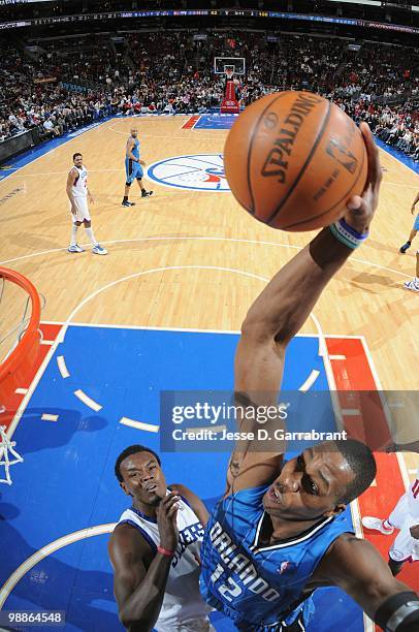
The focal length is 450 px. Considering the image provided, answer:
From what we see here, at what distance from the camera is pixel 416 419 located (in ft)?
16.0

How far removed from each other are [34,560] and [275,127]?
355cm

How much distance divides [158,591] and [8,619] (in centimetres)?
181

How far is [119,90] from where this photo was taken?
25.1 meters

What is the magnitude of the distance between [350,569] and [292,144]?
5.05 feet

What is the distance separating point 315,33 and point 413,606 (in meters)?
38.2

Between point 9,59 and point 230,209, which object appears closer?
point 230,209

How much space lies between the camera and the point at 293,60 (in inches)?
1195

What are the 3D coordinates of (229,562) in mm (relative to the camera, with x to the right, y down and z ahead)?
(79, 964, 1751)

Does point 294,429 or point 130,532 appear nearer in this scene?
point 130,532

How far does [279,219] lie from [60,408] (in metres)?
3.84

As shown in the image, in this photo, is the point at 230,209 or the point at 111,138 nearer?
the point at 230,209

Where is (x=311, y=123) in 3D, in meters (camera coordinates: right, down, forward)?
(0.39, -0.74, 1.71)

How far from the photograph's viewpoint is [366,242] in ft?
29.1

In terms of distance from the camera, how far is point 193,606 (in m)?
2.50

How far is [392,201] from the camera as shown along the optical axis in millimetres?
11359

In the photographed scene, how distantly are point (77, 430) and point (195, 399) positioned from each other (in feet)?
4.18

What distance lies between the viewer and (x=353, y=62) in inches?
1192

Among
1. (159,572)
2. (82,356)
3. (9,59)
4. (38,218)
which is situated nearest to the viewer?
(159,572)

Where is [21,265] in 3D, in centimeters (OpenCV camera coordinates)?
(-326, -87, 773)

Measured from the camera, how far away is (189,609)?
2.50m

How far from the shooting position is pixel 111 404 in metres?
4.92

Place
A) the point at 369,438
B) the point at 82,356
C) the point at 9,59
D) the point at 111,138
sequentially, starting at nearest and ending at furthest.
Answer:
the point at 369,438 < the point at 82,356 < the point at 111,138 < the point at 9,59
